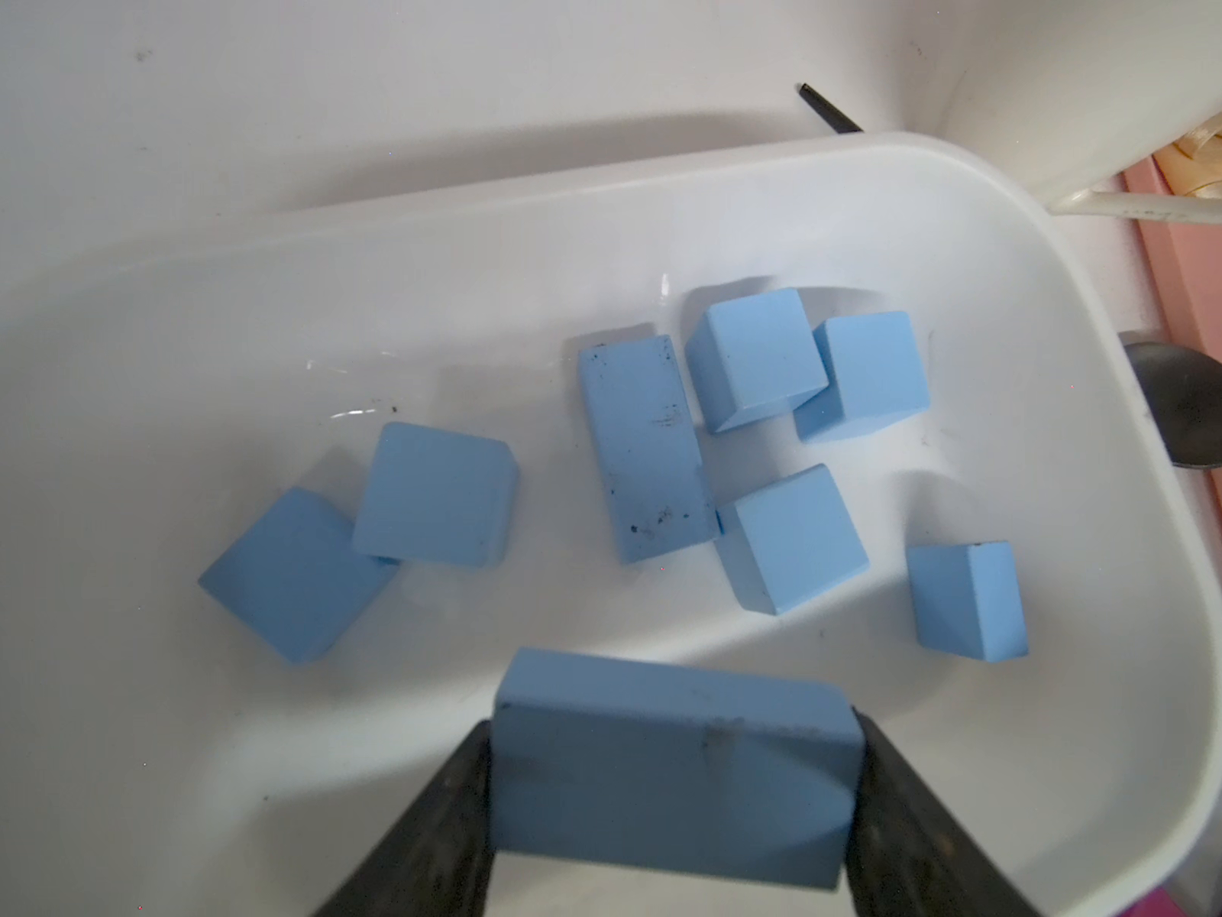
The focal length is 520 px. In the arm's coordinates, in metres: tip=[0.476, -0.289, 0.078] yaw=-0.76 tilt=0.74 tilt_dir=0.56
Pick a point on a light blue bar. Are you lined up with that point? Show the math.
Light blue bar: at (671, 793)
Going straight down, the gripper lands at: (667, 739)
Error right in the picture ≈ -0.001 m
Error up in the picture ≈ -0.005 m
Picture right, in the arm's axes = (cos(yaw), sin(yaw)) = (cos(-0.76), sin(-0.76)) = (0.725, -0.689)
Picture up, in the arm's axes = (-sin(yaw), cos(yaw)) = (0.689, 0.725)
Move = error right × picture right + error up × picture up = -0.001 × (0.725, -0.689) + (-0.005) × (0.689, 0.725) = (-0.004, -0.003) m
Target = tip + move = (0.476, -0.289) + (-0.004, -0.003) = (0.472, -0.292) m
Length of the move = √((-0.004)² + (-0.003)²) = 0.005 m
Lined up (within 0.02 m)? 0.005 < 0.02, so yes
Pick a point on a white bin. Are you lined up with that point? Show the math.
White bin: at (1127, 556)
Going straight down, the gripper lands at: (667, 739)
Error right in the picture ≈ 0.120 m
Error up in the picture ≈ 0.032 m
Picture right, in the arm's axes = (cos(yaw), sin(yaw)) = (cos(-0.76), sin(-0.76)) = (0.725, -0.689)
Picture up, in the arm's axes = (-sin(yaw), cos(yaw)) = (0.689, 0.725)
Move = error right × picture right + error up × picture up = 0.120 × (0.725, -0.689) + 0.032 × (0.689, 0.725) = (0.109, -0.059) m
Target = tip + move = (0.476, -0.289) + (0.109, -0.059) = (0.585, -0.348) m
Length of the move = √(0.109² + (-0.059)²) = 0.124 m
Lined up (within 0.02 m)? 0.124 ≥ 0.02, so no
